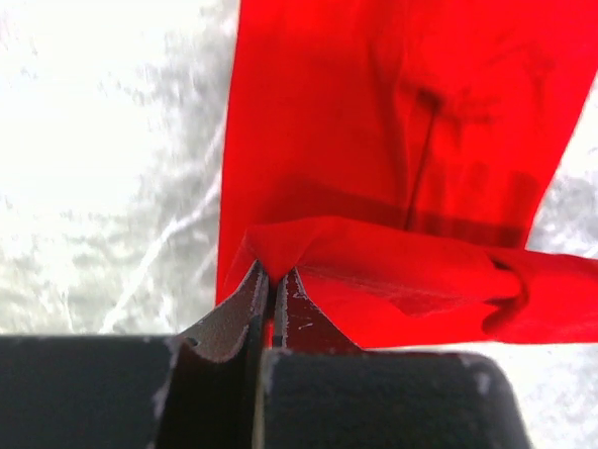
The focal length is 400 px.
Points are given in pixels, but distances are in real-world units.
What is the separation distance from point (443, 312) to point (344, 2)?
0.20 meters

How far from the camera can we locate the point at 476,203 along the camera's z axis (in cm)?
26.0

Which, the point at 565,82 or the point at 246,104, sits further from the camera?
the point at 565,82

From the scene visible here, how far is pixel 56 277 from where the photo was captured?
8.45 inches

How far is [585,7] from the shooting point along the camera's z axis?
8.64 inches

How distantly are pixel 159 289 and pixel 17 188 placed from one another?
0.09m

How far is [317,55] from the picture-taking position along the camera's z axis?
19.7 centimetres

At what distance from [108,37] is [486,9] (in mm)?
190

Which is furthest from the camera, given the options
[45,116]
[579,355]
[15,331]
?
[579,355]

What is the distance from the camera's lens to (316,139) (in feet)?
0.71

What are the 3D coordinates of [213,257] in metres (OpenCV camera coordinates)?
(-0.051, 0.020, 0.235)

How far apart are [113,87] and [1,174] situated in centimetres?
6.9

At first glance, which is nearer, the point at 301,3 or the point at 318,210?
the point at 301,3

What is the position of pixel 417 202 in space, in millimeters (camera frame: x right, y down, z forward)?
(73, -13, 244)

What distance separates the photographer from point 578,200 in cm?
29.3

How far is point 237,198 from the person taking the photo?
21.8 centimetres

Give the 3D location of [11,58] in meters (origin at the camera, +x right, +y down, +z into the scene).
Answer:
(-0.124, -0.072, 0.167)

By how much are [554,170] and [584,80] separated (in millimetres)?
57

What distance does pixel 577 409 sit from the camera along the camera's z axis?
431 millimetres

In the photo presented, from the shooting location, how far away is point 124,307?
0.766 feet

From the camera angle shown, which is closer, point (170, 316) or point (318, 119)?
point (318, 119)

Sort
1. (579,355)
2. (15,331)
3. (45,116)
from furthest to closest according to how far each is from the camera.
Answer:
1. (579,355)
2. (15,331)
3. (45,116)

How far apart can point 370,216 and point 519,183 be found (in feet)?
0.36
